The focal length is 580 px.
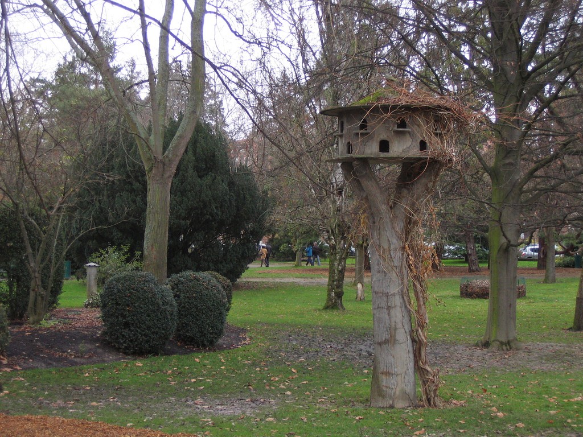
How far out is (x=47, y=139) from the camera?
19016mm

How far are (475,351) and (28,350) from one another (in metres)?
8.30

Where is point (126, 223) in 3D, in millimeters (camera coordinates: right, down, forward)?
(-6610, 216, 23203)

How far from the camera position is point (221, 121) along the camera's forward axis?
21.0m

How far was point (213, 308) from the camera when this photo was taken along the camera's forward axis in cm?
1147

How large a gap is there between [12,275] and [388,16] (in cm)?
926

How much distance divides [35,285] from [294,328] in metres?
6.31

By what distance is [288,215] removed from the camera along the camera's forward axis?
2130cm

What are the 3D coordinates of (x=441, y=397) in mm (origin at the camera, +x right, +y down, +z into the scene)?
(1875, 2238, 7258)

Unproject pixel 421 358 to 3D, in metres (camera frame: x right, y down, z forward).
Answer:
(1.53, 1.65, 6.84)

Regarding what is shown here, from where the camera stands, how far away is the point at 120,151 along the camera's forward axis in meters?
22.5

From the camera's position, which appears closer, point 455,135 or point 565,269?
point 455,135

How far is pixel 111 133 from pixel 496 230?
37.3 ft

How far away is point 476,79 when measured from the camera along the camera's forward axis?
12336 mm

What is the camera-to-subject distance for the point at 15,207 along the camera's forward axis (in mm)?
11219

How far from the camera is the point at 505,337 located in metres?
11.8

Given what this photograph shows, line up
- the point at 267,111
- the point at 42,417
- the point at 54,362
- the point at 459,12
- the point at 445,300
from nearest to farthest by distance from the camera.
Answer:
1. the point at 42,417
2. the point at 267,111
3. the point at 54,362
4. the point at 459,12
5. the point at 445,300

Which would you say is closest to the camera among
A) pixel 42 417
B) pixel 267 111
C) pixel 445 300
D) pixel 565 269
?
pixel 42 417

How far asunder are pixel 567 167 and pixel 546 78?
2026mm

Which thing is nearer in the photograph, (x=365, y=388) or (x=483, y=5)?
(x=365, y=388)

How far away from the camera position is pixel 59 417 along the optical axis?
606cm

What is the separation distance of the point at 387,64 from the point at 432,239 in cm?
330

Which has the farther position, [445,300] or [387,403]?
[445,300]
